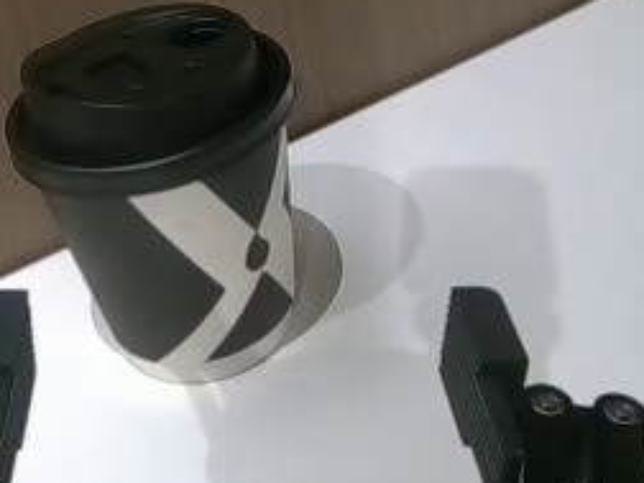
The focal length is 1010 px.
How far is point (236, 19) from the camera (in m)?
0.30
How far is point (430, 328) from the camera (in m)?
0.32
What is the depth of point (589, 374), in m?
0.29
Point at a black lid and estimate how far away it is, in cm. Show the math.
Pixel: (149, 95)
Endpoints: (9, 133), (287, 63)
Size in pixels = sqrt((287 - 9)**2 + (133 - 63)**2) = 287 px
Real size ~ 8.3 cm
Depth = focal length * real size / size in pixels = 1010 * 8.3 / 287 = 29.2 cm
